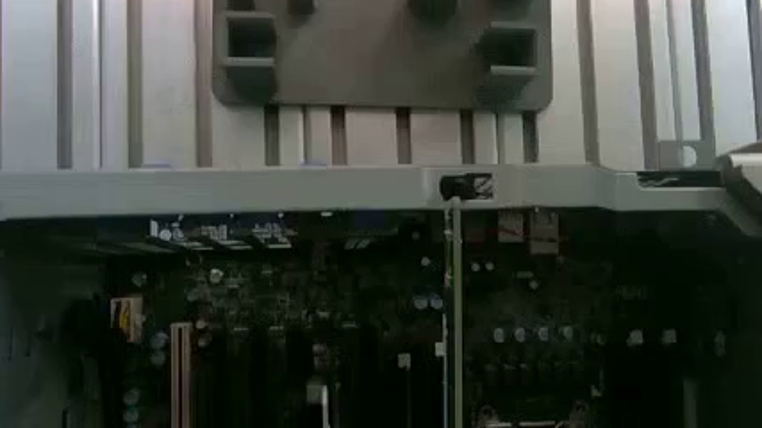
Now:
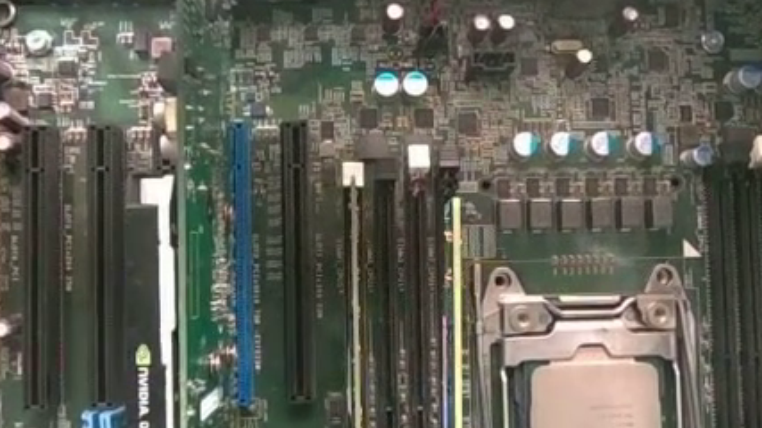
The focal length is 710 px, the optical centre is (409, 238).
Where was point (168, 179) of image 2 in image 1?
[325, 386]
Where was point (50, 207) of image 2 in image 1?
[228, 377]
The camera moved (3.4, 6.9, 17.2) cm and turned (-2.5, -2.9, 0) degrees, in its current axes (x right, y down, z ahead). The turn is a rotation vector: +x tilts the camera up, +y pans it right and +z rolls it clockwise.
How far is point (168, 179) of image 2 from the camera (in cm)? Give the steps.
Same point in image 1: (325, 386)
Lens distortion: small
With the camera's turn undone = (325, 386) rotated by (2.5, 2.9, 0) degrees = (362, 353)
Disparity in x = 362 - 168 = 194 px
Pixels from centre = 362 - 409 = -47 px
Depth = (focal length * move right - pixels from centre * move ahead) / disparity = (710 * 3.4 - (-47) * 17.2) / 194 = (2414 - (-808.4)) / 194 = 3222.4 / 194 = 16.6 cm
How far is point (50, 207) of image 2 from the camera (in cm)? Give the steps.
Same point in image 1: (228, 377)
Lens distortion: small
With the camera's turn undone = (228, 377) rotated by (2.5, 2.9, 0) degrees = (267, 344)
Disparity in x = 267 - 50 = 217 px
Pixels from centre = 267 - 409 = -142 px
Depth = (focal length * move right - pixels from centre * move ahead) / disparity = (710 * 3.4 - (-142) * 17.2) / 217 = (2414 - (-2442.4)) / 217 = 4856.4 / 217 = 22.4 cm
